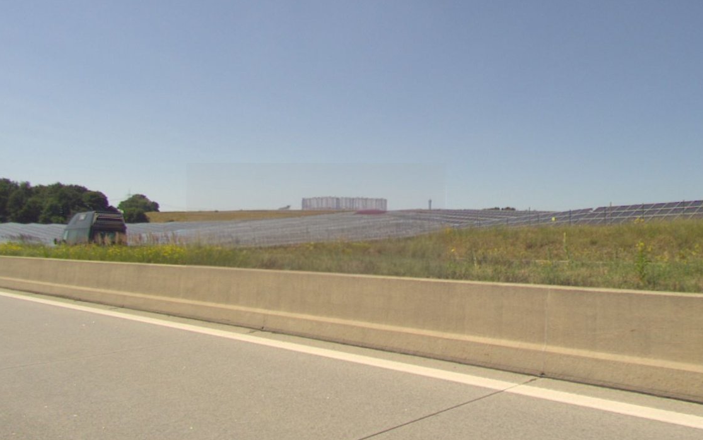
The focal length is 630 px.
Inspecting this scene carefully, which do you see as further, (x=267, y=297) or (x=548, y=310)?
(x=267, y=297)

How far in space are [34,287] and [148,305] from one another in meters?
6.49

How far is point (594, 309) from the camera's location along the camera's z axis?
592 cm

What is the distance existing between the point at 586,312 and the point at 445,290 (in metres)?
1.82

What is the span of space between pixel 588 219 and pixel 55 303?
89.2ft

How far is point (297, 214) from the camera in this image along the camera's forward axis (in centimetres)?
3151

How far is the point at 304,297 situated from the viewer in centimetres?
924

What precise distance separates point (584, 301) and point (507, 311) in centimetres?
89

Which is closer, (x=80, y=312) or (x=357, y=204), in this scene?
(x=80, y=312)

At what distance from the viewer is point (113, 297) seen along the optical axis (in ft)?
45.6

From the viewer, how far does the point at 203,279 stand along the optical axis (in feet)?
37.4

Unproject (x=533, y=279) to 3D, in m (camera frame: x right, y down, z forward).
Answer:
(2.31, 0.73, 7.75)

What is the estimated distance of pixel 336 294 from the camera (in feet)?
28.6

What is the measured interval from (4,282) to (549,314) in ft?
58.7

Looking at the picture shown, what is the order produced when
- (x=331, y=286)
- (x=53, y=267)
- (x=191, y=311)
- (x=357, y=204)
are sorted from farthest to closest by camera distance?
(x=357, y=204) → (x=53, y=267) → (x=191, y=311) → (x=331, y=286)

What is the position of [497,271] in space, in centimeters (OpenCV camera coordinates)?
(217, 74, 912)

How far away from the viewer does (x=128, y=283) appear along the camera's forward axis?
44.5 feet

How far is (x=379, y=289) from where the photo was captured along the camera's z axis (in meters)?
8.20

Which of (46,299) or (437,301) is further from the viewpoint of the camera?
(46,299)

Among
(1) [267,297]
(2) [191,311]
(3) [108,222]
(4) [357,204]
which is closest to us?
(1) [267,297]

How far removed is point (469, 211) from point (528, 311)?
19.9 m

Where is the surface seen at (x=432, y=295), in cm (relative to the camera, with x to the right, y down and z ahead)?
(98, 88, 751)

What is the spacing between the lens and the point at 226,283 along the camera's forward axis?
35.6ft
